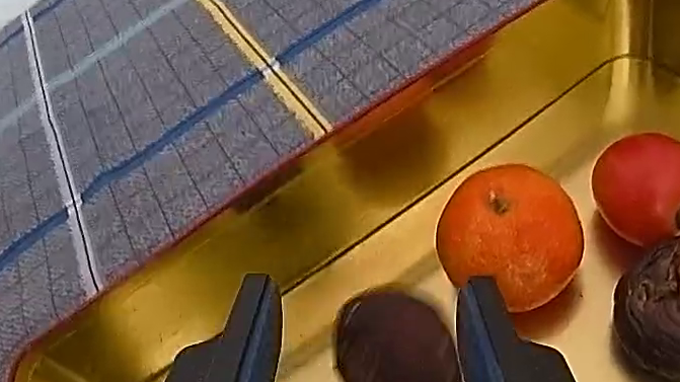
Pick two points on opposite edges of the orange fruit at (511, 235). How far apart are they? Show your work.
Physical size: about 3.9 cm
Edge pixels: (447, 203), (577, 268)
Size in pixels = sqrt((577 - 447)^2 + (268 - 203)^2) = 145 px
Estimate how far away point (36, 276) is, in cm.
23.5
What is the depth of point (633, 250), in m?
0.170
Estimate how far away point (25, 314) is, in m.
0.222
